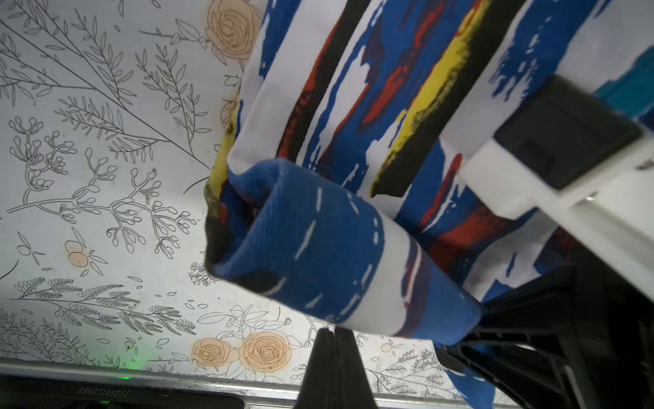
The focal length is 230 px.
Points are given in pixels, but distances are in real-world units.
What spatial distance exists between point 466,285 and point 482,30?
143 mm

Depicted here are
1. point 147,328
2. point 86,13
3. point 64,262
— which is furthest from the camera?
point 147,328

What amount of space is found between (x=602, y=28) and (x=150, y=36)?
0.22 meters

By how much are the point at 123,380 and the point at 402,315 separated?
22.7 cm

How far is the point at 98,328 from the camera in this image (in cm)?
16.2

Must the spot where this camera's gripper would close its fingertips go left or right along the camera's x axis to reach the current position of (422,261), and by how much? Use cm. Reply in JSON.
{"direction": "right", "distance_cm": 3.8}

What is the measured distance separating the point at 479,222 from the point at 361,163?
0.257 feet

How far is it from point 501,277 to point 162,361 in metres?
0.26

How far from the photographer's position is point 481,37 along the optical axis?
11.3cm

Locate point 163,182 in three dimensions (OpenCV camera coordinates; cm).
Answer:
(-10.0, -1.3, 13.6)

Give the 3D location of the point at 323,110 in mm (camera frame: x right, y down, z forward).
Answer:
(-4, -47, 122)

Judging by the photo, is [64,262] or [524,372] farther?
[64,262]

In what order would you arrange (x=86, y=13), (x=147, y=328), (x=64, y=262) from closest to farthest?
(x=86, y=13), (x=64, y=262), (x=147, y=328)

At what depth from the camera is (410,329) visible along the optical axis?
0.09 metres

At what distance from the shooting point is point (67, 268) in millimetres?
147

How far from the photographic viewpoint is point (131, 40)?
115mm

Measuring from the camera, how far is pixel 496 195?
0.10 meters

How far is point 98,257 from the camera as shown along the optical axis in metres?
0.15

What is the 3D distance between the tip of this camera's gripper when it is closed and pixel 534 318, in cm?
9.4

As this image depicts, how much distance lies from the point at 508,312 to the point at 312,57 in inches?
6.10

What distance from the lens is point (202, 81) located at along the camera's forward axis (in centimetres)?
12.3

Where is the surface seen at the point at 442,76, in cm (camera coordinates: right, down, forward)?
(5.8, -6.2, 11.9)

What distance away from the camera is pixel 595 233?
0.08 metres

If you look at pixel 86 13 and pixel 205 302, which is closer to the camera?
pixel 86 13

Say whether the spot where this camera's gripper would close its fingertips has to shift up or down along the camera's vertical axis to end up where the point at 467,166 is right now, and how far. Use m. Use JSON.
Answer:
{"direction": "up", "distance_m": 0.068}

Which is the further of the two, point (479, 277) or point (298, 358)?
point (298, 358)

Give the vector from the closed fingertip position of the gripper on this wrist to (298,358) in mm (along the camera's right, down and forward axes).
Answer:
(-27, 66, 92)
